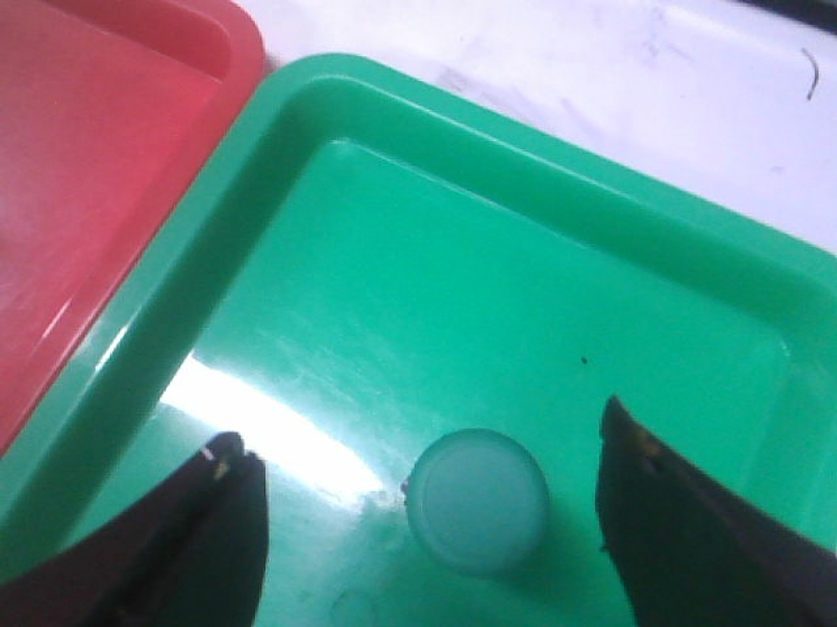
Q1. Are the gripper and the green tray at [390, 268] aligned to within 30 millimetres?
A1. yes

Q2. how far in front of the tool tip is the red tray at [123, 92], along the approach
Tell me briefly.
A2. 215 millimetres in the pointing direction.

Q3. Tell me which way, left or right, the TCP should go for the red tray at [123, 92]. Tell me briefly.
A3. Left, no doubt.

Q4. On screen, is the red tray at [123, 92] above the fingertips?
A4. Yes.

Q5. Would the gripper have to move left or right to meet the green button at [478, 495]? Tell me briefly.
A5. Right!

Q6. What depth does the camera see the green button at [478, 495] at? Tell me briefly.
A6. About 170 millimetres.

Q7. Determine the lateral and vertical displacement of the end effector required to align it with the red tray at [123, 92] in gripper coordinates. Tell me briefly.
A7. Go 139 millimetres left and 55 millimetres up.

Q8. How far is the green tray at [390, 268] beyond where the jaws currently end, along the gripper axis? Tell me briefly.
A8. Approximately 160 millimetres.

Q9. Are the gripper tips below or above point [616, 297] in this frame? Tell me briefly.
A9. The gripper tips appear below point [616, 297] in the frame.

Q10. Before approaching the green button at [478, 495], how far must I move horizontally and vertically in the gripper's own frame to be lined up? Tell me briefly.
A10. It's 13 millimetres right and 37 millimetres down.

